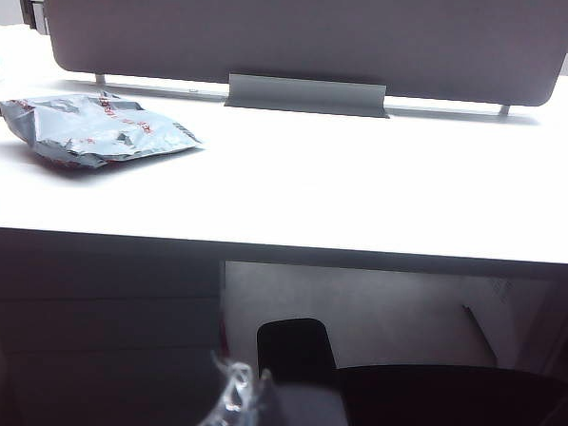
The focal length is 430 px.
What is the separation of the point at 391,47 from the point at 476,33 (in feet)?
0.654

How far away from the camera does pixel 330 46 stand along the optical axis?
1.004 m

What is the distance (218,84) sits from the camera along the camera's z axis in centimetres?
105.3

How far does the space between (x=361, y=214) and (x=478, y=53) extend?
0.709 m

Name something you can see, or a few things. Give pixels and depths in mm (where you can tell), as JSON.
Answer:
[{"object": "seat", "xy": [448, 403]}, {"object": "table", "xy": [343, 184], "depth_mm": 643}, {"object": "silver foil bag", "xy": [91, 129], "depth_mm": 665}]

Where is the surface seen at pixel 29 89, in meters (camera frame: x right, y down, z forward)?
(-0.574, -0.278, 0.993)

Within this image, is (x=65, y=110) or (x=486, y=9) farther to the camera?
(x=486, y=9)

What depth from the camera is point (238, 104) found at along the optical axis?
102.4 centimetres

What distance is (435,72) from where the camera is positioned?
105.2 cm

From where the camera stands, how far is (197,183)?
61.4 cm

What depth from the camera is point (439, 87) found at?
107.0 centimetres

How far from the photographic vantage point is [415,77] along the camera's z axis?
1055mm

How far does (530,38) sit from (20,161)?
1.086m

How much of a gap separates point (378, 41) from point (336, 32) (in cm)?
10.1

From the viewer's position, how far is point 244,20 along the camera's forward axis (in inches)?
38.09

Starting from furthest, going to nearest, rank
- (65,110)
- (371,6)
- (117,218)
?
(371,6) > (65,110) > (117,218)

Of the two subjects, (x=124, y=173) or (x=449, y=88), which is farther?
(x=449, y=88)

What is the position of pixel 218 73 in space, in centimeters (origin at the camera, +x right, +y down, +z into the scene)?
(-15.5, -32.9, 102.6)
